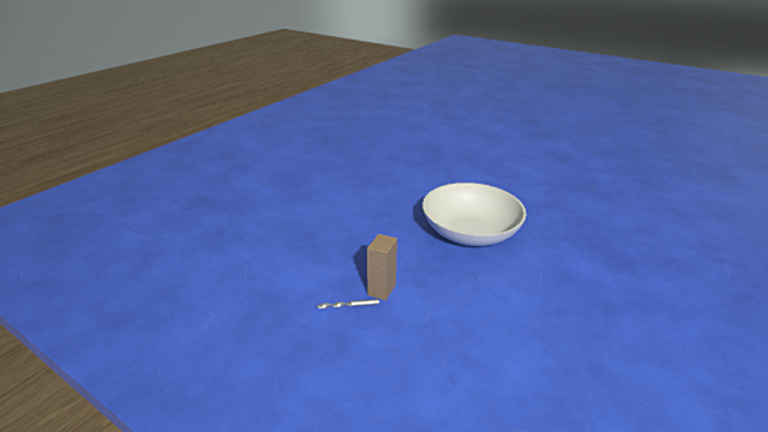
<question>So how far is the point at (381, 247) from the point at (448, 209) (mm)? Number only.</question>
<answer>206</answer>
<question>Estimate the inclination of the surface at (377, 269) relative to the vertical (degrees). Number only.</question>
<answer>0</answer>
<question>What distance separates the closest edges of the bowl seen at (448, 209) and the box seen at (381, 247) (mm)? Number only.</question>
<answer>88</answer>
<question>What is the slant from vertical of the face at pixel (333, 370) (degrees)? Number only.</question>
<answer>90</answer>
